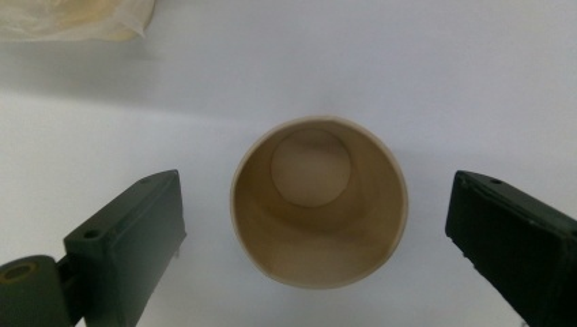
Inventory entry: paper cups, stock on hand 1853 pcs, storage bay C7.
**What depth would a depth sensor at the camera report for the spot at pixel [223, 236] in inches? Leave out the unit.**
8.4

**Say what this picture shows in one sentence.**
A round, open tan container sits on a pale surface between two dark gripper fingers.

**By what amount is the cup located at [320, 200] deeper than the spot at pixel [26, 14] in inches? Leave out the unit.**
3.7

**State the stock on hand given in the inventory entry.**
The stock on hand is 1853 pcs.

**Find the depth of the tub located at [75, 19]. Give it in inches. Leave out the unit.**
4.9

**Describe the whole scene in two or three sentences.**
An empty-looking beige cup is seen from above on a plain whitish surface. A dark gripper finger reaches in from each side, and part of a pale, wrapped-looking object is visible at the top left.

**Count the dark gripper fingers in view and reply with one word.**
Two

